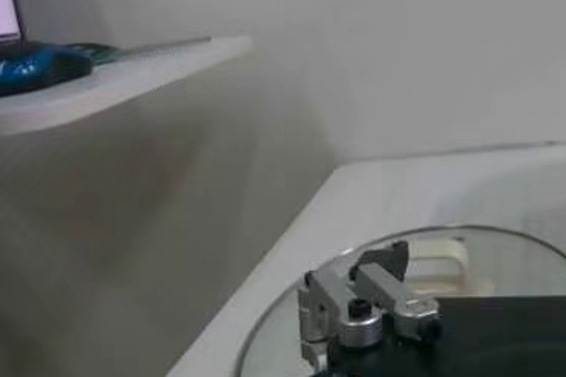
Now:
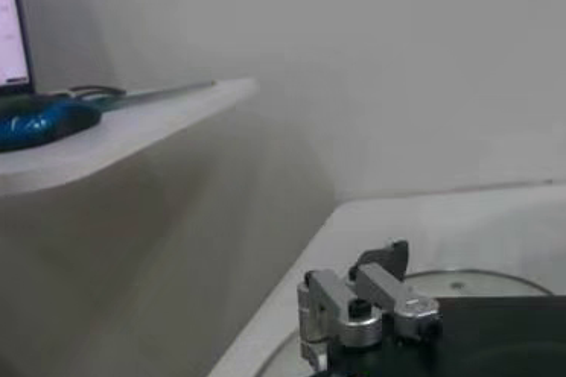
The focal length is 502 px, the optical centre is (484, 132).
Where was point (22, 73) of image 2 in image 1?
[12, 29]
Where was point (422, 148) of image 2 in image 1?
[422, 109]
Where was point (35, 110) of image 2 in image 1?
[23, 55]
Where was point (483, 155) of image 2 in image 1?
[484, 117]
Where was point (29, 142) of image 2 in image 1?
[17, 88]
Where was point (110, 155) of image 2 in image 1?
[101, 101]
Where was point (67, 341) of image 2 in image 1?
[71, 303]
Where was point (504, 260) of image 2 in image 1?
[505, 217]
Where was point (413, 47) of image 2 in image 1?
[412, 5]
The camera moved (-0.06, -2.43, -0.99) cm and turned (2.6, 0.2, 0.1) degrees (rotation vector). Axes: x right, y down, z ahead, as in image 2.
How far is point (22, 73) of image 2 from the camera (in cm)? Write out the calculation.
Match in image 1: (12, 29)
Lens distortion: too large to triangulate
Estimated depth ≈ 63.7 cm
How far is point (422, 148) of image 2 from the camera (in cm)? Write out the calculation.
Match in image 1: (422, 109)
Lens distortion: small
Without the rotation = (422, 109) rotated by (-2.6, -0.2, -0.1) degrees = (420, 132)
Shift in y = 132 − 148 = -16 px
Pixels from centre = 132 − 132 = 0 px
Depth = (focal length × move down − pixels from centre × move ahead) ÷ shift = (502 × (-2.43) − 0 × (-0.99)) ÷ (-16) = (-1219.86 − 0) ÷ (-16) = -1219.86 ÷ (-16) = 76.2 cm
